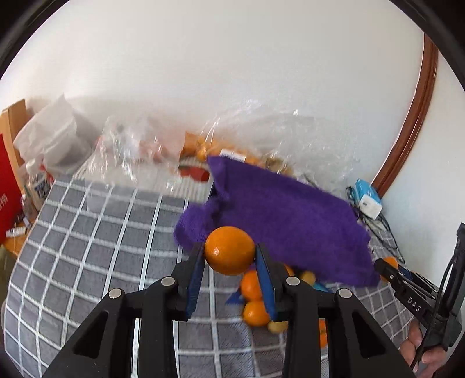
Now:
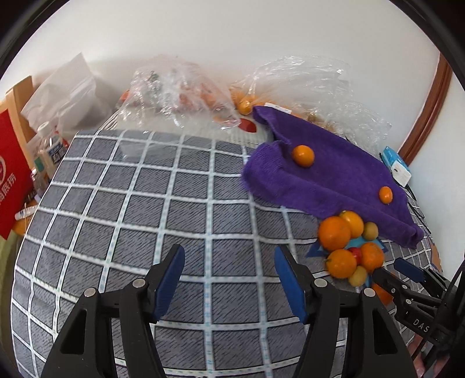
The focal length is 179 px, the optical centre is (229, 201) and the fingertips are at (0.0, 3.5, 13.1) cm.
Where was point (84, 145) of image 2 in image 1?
[61, 192]
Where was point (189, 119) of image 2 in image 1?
[144, 174]
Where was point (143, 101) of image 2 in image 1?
[107, 154]
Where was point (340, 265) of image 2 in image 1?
[255, 314]
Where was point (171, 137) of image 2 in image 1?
[127, 192]
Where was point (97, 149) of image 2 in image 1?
[70, 198]
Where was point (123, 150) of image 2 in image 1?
[89, 203]
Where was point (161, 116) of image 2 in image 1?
[121, 170]
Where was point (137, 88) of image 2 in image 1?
[103, 140]
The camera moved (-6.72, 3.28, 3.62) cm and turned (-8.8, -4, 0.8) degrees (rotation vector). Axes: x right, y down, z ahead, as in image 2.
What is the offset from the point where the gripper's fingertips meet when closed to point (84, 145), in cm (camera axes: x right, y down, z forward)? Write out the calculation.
In image 1: (61, 192)
Lens distortion: too large to triangulate
Depth ≈ 17.3 cm
Right of the camera ≈ -19.7 cm
Down from the camera ≈ -7.6 cm
Offset = (right, down, depth) − fingertips = (-19.7, -7.6, 17.3) − (0.0, 3.5, 13.1) = (-19.7, -11.1, 4.2) cm
Between the fingers? no
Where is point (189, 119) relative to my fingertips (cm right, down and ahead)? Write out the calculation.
In image 1: (144, 174)
Lens distortion: too large to triangulate
Depth ≈ 23.4 cm
Right of the camera ≈ -5.7 cm
Down from the camera ≈ -11.8 cm
Offset = (right, down, depth) − fingertips = (-5.7, -11.8, 23.4) − (0.0, 3.5, 13.1) = (-5.7, -15.3, 10.3) cm
Between the fingers? no
